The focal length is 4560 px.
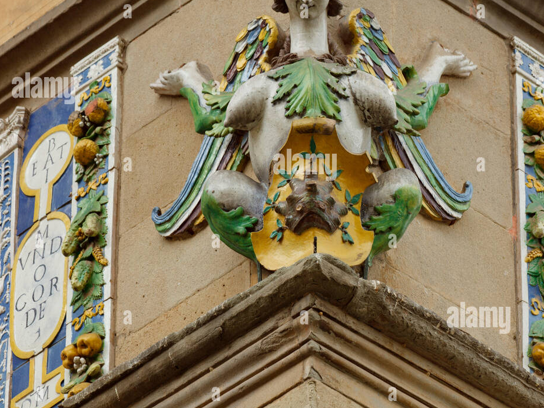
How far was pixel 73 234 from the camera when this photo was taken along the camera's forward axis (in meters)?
16.5

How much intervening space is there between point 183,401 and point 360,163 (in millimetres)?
999

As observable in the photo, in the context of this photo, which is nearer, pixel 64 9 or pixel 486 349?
pixel 486 349

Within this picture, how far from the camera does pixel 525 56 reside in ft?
56.3

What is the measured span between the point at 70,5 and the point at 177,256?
198 centimetres

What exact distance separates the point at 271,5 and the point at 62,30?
5.08 ft

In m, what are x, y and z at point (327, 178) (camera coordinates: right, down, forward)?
(0.18, -0.08, 14.91)

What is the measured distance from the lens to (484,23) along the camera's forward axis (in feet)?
56.1

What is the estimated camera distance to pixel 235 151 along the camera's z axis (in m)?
15.6

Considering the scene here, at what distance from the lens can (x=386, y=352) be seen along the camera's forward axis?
14.6m

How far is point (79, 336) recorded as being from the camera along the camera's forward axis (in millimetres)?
16050

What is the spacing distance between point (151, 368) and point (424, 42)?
2.23 m

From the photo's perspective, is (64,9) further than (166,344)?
Yes

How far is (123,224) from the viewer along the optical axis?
1635 cm

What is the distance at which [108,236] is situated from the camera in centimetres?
1636

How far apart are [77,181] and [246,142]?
1.53 m

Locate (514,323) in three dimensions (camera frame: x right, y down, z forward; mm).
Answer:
(839, 414, 15802)

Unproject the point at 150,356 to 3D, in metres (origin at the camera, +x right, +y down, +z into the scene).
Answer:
(-0.40, 0.50, 14.96)

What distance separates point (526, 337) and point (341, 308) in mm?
1439

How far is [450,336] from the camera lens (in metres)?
14.7
